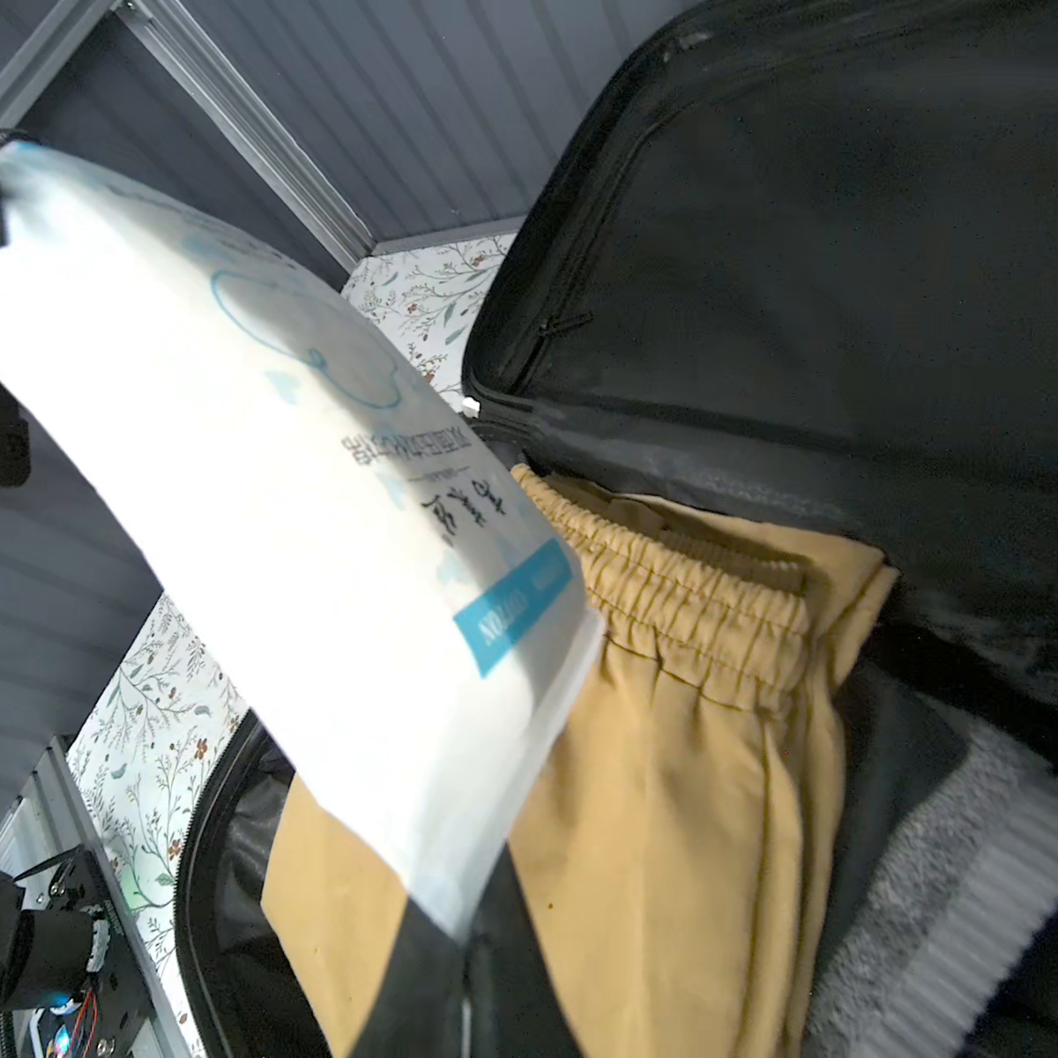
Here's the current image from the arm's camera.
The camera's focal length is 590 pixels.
> With fake shallow focus locked on the nearest part of the scene, which of the luggage or the white packet at (355,556) would look softer? Return JSON.
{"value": "the luggage"}
> If a pointer moved straight across the picture from right to left, would it pass the white packet at (355,556) before the luggage? Return JSON.
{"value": "no"}
> Which side, right or left, should the arm veer to deliberately nudge the luggage? Return JSON.
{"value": "right"}
> For someone standing behind the camera and looking the same way, is the grey towel at (990,853) to their left or right? Return JSON.
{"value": "right"}
> If a spotlight crossed the photo starting at the left edge, would it light the white packet at (355,556) before or after lighting the centre? Return JSON.
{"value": "before"}
